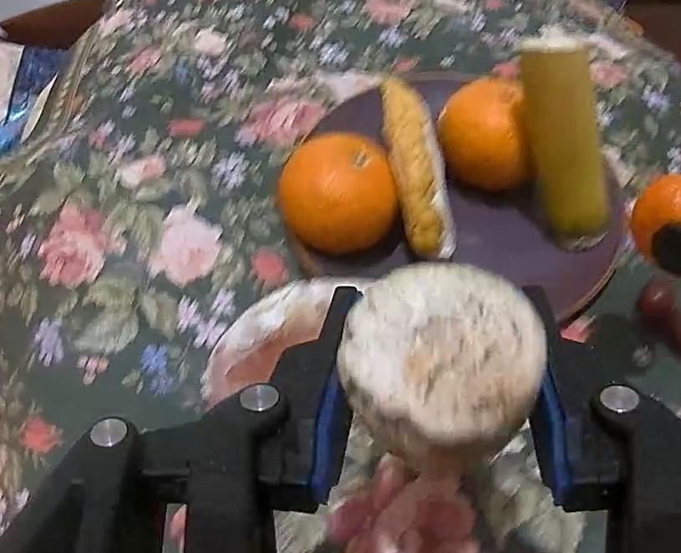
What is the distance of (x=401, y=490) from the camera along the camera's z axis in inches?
7.72

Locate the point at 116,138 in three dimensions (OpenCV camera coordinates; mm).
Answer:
(-161, -88, 329)

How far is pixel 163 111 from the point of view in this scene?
1.195 ft

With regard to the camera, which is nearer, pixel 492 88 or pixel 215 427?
pixel 215 427

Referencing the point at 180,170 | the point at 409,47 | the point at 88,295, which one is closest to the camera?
the point at 88,295

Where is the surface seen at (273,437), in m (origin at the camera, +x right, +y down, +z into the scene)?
(-0.011, 0.026, 0.080)

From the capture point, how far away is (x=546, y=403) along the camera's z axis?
0.083 meters

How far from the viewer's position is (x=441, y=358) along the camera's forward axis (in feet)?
0.293

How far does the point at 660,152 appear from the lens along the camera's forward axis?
1.022 feet

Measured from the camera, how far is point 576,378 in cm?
8.4

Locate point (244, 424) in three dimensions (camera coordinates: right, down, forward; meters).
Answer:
(-0.016, 0.024, 0.079)

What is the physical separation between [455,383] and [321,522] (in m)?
0.135

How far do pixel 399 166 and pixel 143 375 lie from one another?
6.34 inches

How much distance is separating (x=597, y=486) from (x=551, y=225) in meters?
0.216

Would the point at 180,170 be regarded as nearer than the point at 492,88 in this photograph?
No

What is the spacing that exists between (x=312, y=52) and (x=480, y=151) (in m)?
0.239

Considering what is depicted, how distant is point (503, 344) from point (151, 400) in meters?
0.184

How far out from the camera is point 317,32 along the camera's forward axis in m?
0.443

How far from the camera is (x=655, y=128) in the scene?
12.69 inches

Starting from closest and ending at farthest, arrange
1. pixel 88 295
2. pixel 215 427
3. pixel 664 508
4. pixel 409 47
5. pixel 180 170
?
pixel 664 508 < pixel 215 427 < pixel 88 295 < pixel 180 170 < pixel 409 47

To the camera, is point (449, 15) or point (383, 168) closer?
point (383, 168)

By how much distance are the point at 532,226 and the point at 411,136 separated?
8.9 centimetres

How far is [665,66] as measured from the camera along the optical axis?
0.390 metres
